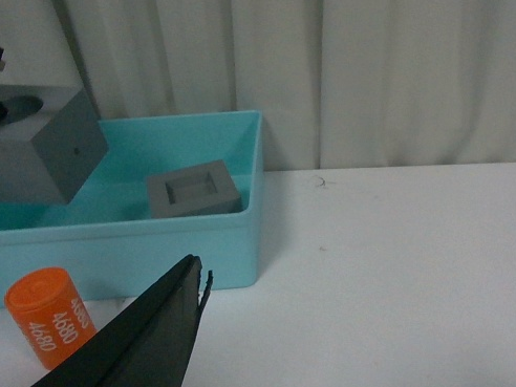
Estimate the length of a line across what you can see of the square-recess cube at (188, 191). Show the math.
Actual size ≈ 8.9 cm
Edge pixels: (149, 198), (234, 185)
Apparent size = √((234 - 149)² + (198 - 185)²) = 86 px
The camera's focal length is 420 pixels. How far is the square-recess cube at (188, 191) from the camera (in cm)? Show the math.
Distance from the camera = focal length × actual size / apparent size = 420 × 8.9 / 86 = 43.5 cm
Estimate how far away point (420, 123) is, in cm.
60.0
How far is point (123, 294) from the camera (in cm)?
42.5
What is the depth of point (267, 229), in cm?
51.7
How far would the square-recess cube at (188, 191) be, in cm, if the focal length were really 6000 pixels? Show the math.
Distance from the camera = focal length × actual size / apparent size = 6000 × 8.9 / 86 = 620.9 cm
